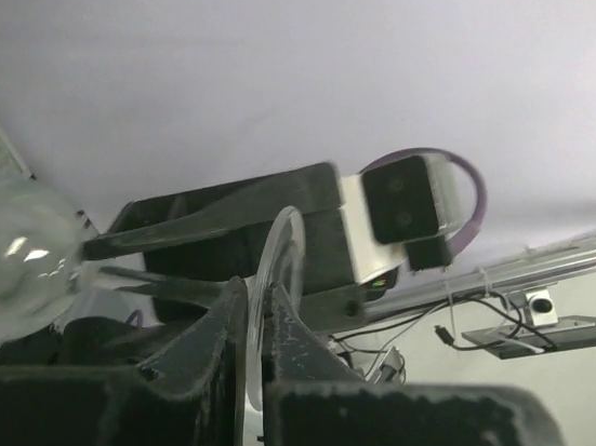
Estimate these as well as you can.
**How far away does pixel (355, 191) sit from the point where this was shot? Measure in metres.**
0.25 metres

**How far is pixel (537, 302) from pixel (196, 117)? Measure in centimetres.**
57 centimetres

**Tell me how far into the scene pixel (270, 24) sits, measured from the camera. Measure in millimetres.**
540 millimetres

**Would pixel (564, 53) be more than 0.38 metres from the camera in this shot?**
yes

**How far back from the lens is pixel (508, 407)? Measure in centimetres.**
3 centimetres

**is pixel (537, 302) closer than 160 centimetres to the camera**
yes

